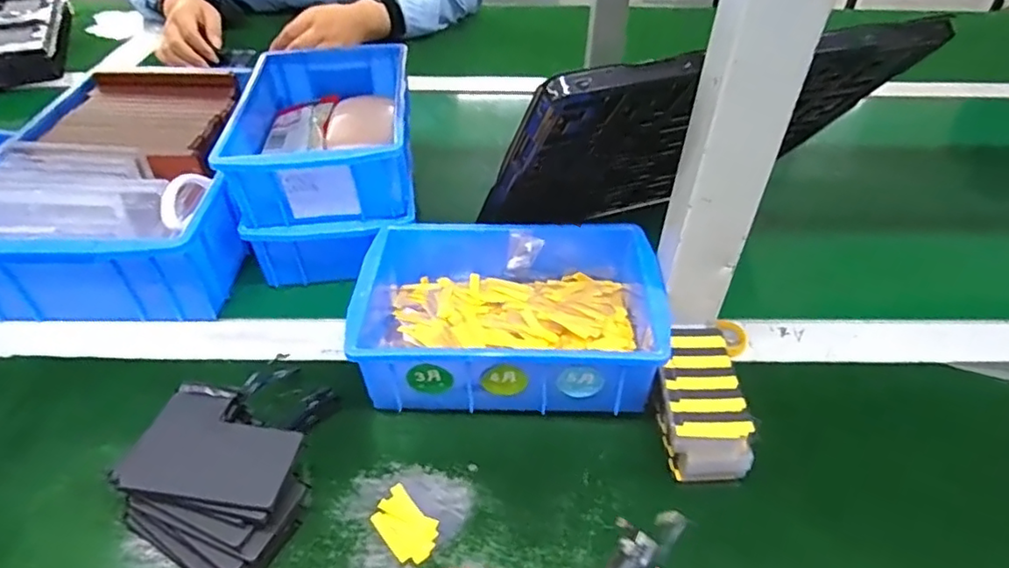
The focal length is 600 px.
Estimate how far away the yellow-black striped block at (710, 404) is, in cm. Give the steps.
Endpoints: (680, 326), (721, 480)
Actual size ≈ 10.1 cm
Apparent size = √((721 - 680)² + (480 - 326)²) = 159 px
Depth = focal length · actual size / apparent size = 600 · 10.1 / 159 = 38.1 cm
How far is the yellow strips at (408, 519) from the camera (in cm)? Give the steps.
Endpoints: (378, 502), (430, 554)
Actual size ≈ 4.2 cm
Apparent size = √((430 - 378)² + (554 - 502)²) = 74 px
Depth = focal length · actual size / apparent size = 600 · 4.2 / 74 = 34.1 cm
